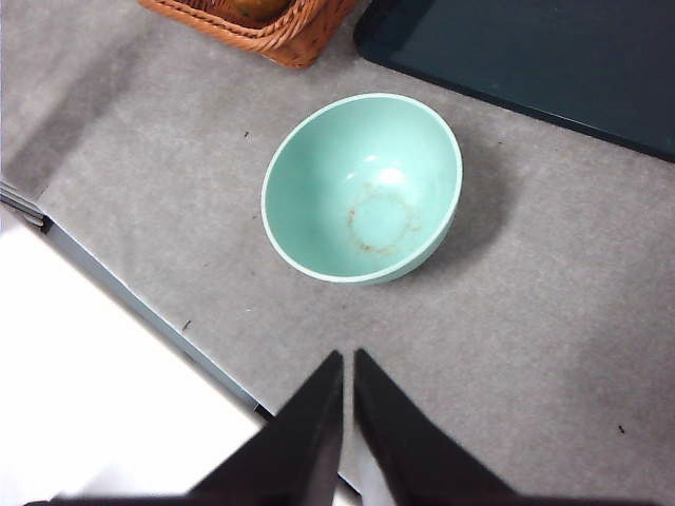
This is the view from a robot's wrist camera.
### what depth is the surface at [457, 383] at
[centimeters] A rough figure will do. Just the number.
27

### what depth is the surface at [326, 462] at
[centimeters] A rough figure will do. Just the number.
9

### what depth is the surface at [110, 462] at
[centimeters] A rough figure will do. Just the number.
32

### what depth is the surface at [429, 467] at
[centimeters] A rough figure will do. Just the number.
7

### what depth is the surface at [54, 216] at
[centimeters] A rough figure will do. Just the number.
43

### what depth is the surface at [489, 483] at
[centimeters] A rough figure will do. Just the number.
7

